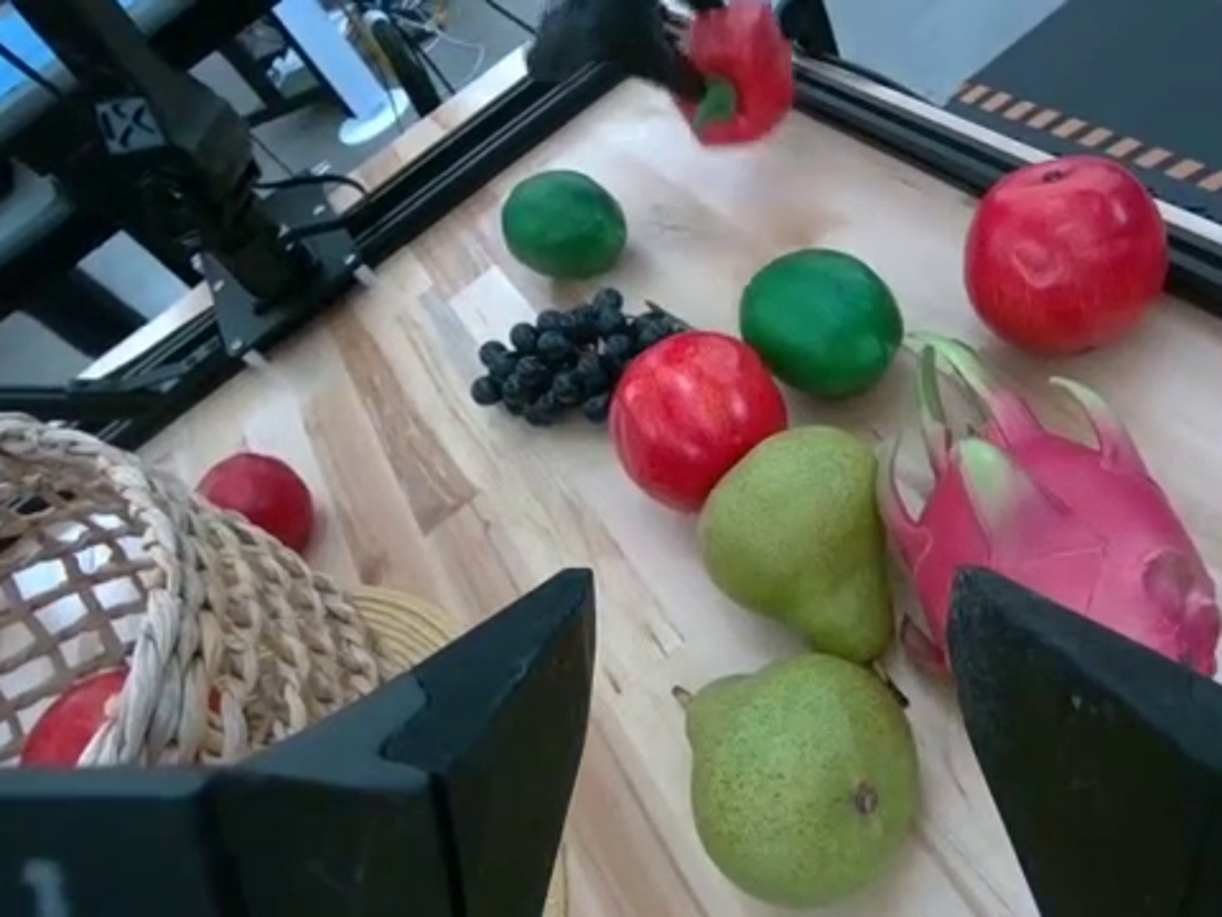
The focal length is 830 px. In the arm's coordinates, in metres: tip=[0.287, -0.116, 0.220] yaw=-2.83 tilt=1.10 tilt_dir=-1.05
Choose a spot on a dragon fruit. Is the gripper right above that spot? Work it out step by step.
Dragon fruit: pixel (1047, 520)
Going straight down, the gripper lands: below the picture
Error right in the picture ≈ 0.046 m
Error up in the picture ≈ 0.090 m
Picture right, in the arm's axes = (cos(yaw), sin(yaw)) = (cos(-2.83), sin(-2.83)) = (-0.952, -0.307)
Picture up, in the arm's axes = (-sin(yaw), cos(yaw)) = (0.307, -0.952)
Move = error right × picture right + error up × picture up = 0.046 × (-0.952, -0.307) + 0.090 × (0.307, -0.952) = (-0.016, -0.100) m
New position = tip + move = (0.287, -0.116) + (-0.016, -0.100) = (0.271, -0.216) m
Length of the move = √((-0.016)² + (-0.100)²) = 0.101 m
Lined up (within 0.02 m)? 0.101 ≥ 0.02, so no
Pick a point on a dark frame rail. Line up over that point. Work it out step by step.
Dark frame rail: pixel (1200, 243)
Going straight down, the gripper lands: below the picture
Error right in the picture ≈ 0.149 m
Error up in the picture ≈ 0.256 m
Picture right, in the arm's axes = (cos(yaw), sin(yaw)) = (cos(-2.83), sin(-2.83)) = (-0.952, -0.307)
Picture up, in the arm's axes = (-sin(yaw), cos(yaw)) = (0.307, -0.952)
Move = error right × picture right + error up × picture up = 0.149 × (-0.952, -0.307) + 0.256 × (0.307, -0.952) = (-0.063, -0.289) m
New position = tip + move = (0.287, -0.116) + (-0.063, -0.289) = (0.224, -0.405) m
Length of the move = √((-0.063)² + (-0.289)²) = 0.296 m
Lined up before moving (within 0.02 m)? 0.296 ≥ 0.02, so no
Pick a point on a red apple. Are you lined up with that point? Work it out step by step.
Red apple: pixel (1065, 250)
Going straight down, the gripper lands: below the picture
Error right in the picture ≈ 0.085 m
Error up in the picture ≈ 0.223 m
Picture right, in the arm's axes = (cos(yaw), sin(yaw)) = (cos(-2.83), sin(-2.83)) = (-0.952, -0.307)
Picture up, in the arm's axes = (-sin(yaw), cos(yaw)) = (0.307, -0.952)
Move = error right × picture right + error up × picture up = 0.085 × (-0.952, -0.307) + 0.223 × (0.307, -0.952) = (-0.012, -0.238) m
New position = tip + move = (0.287, -0.116) + (-0.012, -0.238) = (0.275, -0.354) m
Length of the move = √((-0.012)² + (-0.238)²) = 0.238 m
Lined up (within 0.02 m)? 0.238 ≥ 0.02, so no
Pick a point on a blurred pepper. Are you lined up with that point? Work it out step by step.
Blurred pepper: pixel (737, 62)
Going straight down, the gripper lands: below the picture
Error right in the picture ≈ -0.038 m
Error up in the picture ≈ 0.433 m
Picture right, in the arm's axes = (cos(yaw), sin(yaw)) = (cos(-2.83), sin(-2.83)) = (-0.952, -0.307)
Picture up, in the arm's axes = (-sin(yaw), cos(yaw)) = (0.307, -0.952)
Move = error right × picture right + error up × picture up = -0.038 × (-0.952, -0.307) + 0.433 × (0.307, -0.952) = (0.169, -0.401) m
New position = tip + move = (0.287, -0.116) + (0.169, -0.401) = (0.456, -0.517) m
Length of the move = √(0.169² + (-0.401)²) = 0.435 m
Lined up (within 0.02 m)? 0.435 ≥ 0.02, so no
